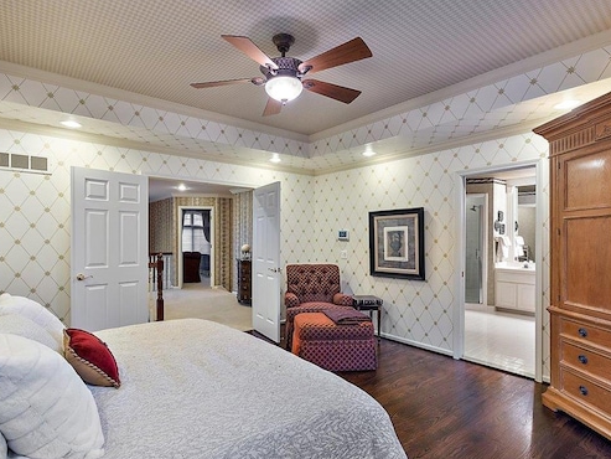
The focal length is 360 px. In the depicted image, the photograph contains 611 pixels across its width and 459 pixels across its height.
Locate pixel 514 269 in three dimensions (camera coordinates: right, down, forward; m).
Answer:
(3.56, 0.69, 6.13)

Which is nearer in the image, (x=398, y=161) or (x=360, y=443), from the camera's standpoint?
(x=360, y=443)

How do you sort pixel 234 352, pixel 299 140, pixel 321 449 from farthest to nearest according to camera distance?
pixel 299 140, pixel 234 352, pixel 321 449

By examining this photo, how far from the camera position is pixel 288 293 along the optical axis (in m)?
4.43

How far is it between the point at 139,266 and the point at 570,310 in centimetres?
397

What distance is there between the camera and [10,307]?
175 centimetres

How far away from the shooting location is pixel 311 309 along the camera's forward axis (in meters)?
4.06

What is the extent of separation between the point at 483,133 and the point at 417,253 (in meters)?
1.50

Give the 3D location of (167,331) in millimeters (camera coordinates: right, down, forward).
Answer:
(-946, 703, 2416)

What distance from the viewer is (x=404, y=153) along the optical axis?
176 inches

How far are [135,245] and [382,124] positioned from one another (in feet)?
9.92

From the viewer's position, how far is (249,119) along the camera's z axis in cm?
423

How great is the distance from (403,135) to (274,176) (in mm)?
2064

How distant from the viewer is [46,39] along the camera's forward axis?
250 centimetres

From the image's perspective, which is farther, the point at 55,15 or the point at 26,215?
the point at 26,215

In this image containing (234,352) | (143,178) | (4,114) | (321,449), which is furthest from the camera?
(143,178)

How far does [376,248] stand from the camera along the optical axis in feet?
15.7

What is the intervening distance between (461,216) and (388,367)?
5.97 ft

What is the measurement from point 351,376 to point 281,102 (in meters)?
2.58

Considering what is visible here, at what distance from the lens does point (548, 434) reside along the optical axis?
243cm

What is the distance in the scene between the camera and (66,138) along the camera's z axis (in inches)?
140

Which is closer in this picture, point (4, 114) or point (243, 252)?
point (4, 114)

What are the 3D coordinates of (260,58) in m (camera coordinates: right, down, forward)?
(-0.29, -1.09, 2.30)
